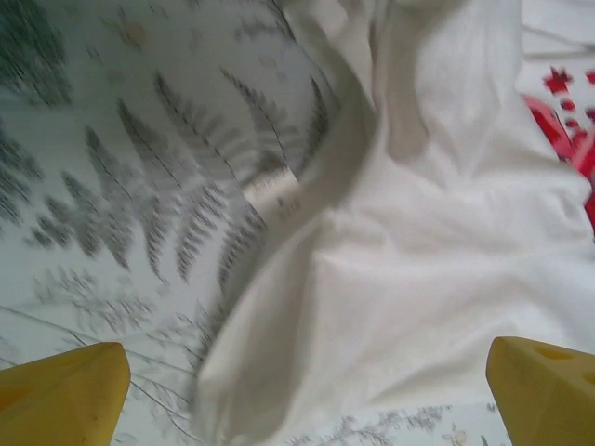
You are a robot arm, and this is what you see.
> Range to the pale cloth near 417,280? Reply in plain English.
I'd say 20.1cm.
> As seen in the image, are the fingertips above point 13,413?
Yes.
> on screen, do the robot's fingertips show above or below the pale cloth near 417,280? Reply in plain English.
The robot's fingertips appear below the pale cloth near 417,280 in the photo.
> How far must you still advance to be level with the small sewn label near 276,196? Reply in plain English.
Still 9.5cm.
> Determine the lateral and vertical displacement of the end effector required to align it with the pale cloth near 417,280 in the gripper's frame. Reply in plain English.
Go 6.3cm to the right and 4.4cm down.
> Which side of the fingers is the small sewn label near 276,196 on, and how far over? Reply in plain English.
Looks like 1.4cm to the left.
